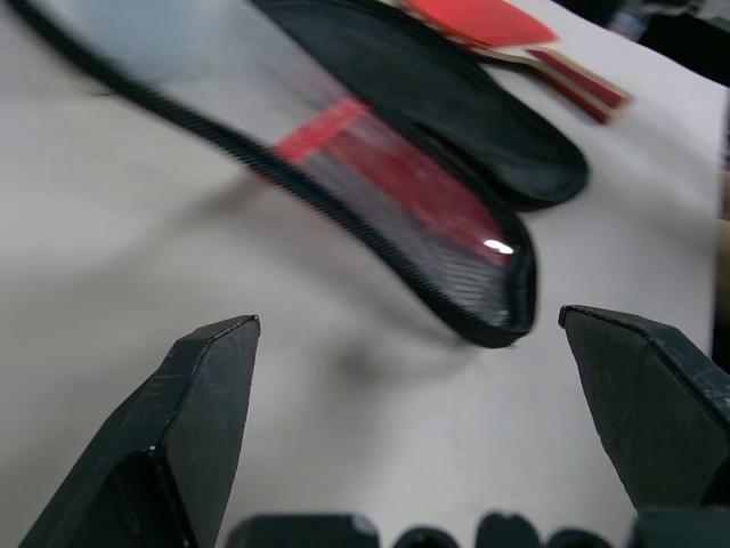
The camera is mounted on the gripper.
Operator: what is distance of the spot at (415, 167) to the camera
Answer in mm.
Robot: Roughly 218 mm.
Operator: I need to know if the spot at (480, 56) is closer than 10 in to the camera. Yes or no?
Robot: No.
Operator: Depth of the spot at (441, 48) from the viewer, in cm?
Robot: That's 34.3 cm.
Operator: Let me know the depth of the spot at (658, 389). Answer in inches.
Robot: About 2.7 in.
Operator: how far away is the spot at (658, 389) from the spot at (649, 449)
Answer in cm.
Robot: ~1.1 cm
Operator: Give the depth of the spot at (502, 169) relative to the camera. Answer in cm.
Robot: That's 24.4 cm.
